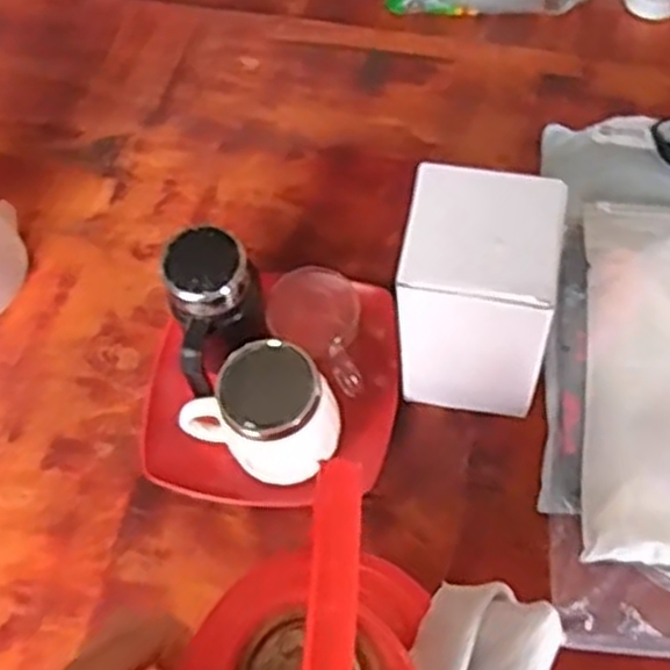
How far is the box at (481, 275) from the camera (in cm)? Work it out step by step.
Opposite edges: (488, 169), (457, 410)
Physical size: about 19.0 cm
Size in the image = sqrt((488 - 457)^2 + (410 - 169)^2) = 243 px
Focal length: about 890 px
Distance from the camera = focal length * physical size / size in the image = 890 * 19.0 / 243 = 69.6 cm
